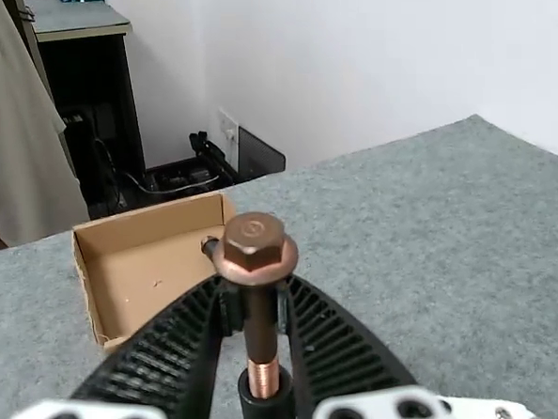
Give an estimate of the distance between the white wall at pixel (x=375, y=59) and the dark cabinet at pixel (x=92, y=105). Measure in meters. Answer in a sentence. Measured point to point, the white wall at pixel (x=375, y=59) and the dark cabinet at pixel (x=92, y=105) are 1.168 m apart.
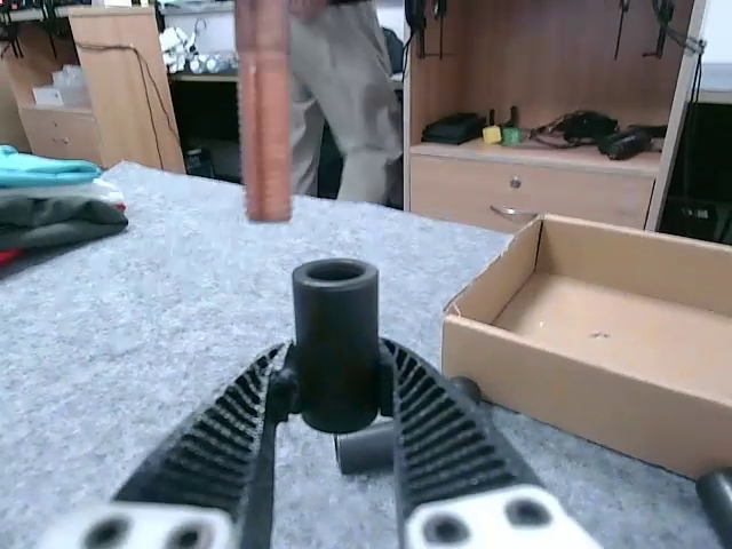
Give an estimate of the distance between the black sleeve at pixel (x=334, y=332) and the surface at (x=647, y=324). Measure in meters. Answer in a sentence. Measured point to point, the black sleeve at pixel (x=334, y=332) and the surface at (x=647, y=324) are 0.250 m apart.
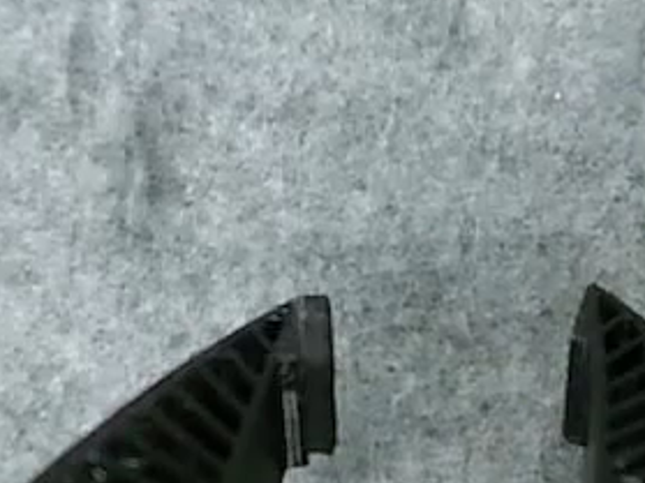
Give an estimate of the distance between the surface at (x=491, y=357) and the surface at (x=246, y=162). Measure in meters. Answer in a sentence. Measured point to point, the surface at (x=491, y=357) and the surface at (x=246, y=162) are 0.046 m apart.
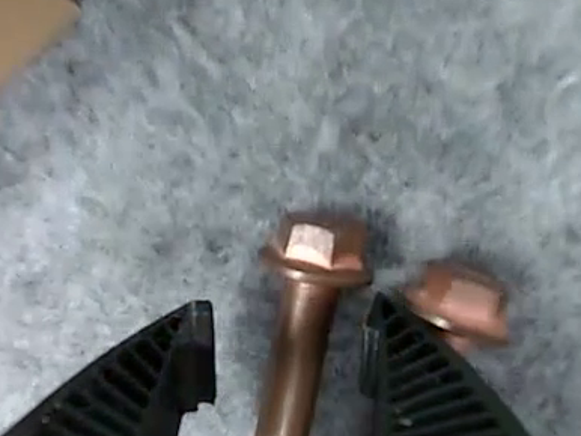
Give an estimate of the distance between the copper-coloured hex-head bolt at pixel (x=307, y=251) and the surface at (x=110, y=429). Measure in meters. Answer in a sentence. Measured point to point, the copper-coloured hex-head bolt at pixel (x=307, y=251) and the surface at (x=110, y=429) are 0.046 m apart.
